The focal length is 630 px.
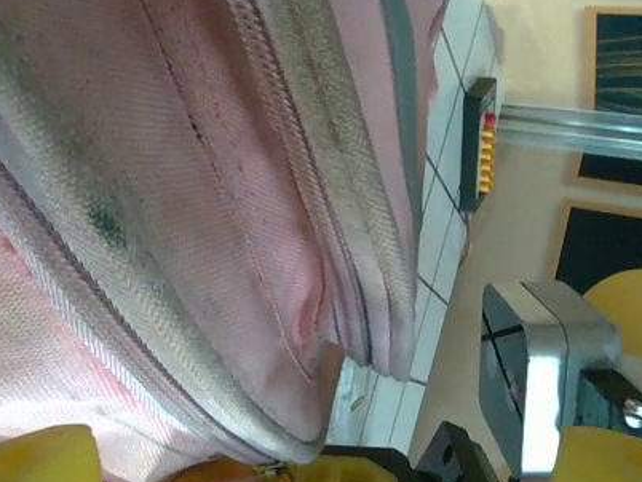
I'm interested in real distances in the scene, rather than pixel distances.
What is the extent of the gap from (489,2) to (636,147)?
303 mm

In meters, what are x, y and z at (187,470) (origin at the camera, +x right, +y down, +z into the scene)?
(-0.036, 0.062, 0.172)

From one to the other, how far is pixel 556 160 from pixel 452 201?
0.234m

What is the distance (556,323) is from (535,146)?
2.516 ft

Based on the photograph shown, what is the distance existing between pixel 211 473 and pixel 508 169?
77.2 centimetres

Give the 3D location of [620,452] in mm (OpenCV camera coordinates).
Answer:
(38, 27, 82)

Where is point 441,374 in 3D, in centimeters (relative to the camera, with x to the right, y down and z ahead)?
(15.6, 17.2, 82.2)

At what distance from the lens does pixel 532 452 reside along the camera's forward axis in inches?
6.17

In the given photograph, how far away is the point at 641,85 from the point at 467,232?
261 millimetres

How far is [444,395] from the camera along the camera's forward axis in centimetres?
81.4

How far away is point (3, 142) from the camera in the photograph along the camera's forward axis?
0.287ft

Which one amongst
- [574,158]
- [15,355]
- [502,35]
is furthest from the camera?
[574,158]

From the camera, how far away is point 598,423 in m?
0.145

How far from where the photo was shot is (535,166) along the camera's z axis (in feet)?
2.821

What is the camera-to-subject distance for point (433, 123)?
589 millimetres

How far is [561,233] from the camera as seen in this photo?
0.826 meters

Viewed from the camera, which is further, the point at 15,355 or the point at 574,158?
the point at 574,158

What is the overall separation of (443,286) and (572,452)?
0.666 meters

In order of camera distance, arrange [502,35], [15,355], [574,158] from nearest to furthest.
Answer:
[15,355], [502,35], [574,158]

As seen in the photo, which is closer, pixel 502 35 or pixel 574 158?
pixel 502 35

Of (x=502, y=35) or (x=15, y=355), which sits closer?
(x=15, y=355)

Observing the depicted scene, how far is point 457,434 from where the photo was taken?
21.5 centimetres

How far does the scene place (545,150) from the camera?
2.828 ft
